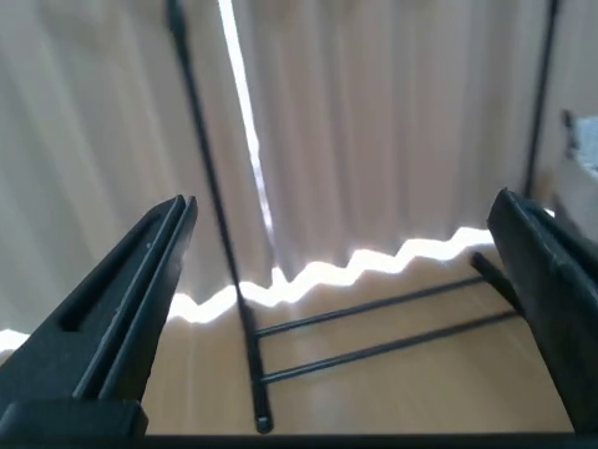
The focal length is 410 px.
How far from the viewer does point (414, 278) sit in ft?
4.168

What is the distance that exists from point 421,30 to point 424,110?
0.692 feet

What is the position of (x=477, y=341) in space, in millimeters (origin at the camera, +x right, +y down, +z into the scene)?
(460, 299, 1029)

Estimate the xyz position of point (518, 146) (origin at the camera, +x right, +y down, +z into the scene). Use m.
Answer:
(0.691, -0.246, 1.253)

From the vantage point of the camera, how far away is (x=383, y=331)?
3.615ft

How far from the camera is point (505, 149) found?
1.249 metres

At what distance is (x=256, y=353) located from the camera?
104.4 cm

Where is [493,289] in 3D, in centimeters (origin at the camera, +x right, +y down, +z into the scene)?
(57.2, 19.1, 117.2)

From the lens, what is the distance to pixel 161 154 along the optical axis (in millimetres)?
1044

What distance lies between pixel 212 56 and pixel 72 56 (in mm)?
302

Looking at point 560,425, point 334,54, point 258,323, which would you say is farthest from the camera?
point 258,323

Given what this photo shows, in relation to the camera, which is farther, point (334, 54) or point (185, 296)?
point (185, 296)

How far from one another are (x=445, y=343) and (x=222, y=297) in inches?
26.32

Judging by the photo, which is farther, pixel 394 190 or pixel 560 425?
pixel 394 190

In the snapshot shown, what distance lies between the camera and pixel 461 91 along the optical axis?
112.4 centimetres

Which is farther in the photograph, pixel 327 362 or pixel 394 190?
pixel 394 190

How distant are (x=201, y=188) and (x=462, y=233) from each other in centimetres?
86.8

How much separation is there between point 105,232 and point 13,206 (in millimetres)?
221

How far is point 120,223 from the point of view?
1.127 metres

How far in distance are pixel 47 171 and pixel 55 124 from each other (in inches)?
5.10

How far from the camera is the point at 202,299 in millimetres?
1268

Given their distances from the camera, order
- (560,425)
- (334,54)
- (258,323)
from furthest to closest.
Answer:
1. (258,323)
2. (334,54)
3. (560,425)

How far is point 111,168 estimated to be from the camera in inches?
41.42
